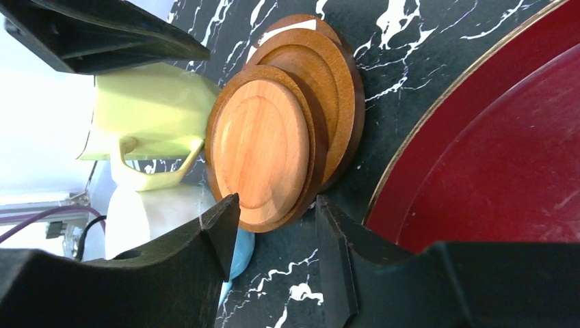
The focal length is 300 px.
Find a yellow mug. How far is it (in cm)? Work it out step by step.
Position in the image: (154, 98)
Edge pixels: (94, 109), (203, 143)
Span in pixels = √((203 − 94)² + (143 − 109)²) = 114 px
Actual span ≈ 7.7 cm
Depth = focal length × actual span ÷ span in pixels = 300 × 7.7 ÷ 114 = 20.3 cm
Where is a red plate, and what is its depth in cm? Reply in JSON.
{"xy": [480, 184], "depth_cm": 13.3}
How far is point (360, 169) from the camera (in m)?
0.179
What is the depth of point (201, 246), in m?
0.086
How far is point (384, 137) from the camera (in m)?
0.169
